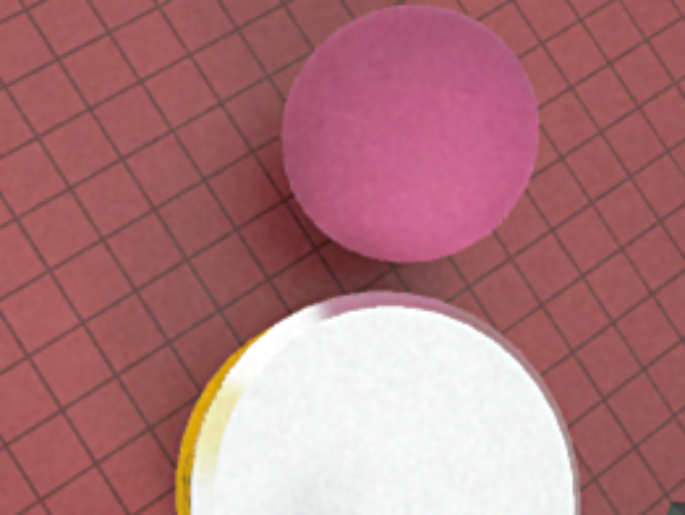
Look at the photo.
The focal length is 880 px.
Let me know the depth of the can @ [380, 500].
Roughly 17.8 cm.
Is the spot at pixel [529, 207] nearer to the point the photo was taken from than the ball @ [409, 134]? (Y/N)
N.
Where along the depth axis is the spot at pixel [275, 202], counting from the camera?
Roughly 22.1 cm.
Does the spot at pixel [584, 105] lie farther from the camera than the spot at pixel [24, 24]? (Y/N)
Y.
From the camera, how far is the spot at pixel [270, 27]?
Roughly 23.0 cm.
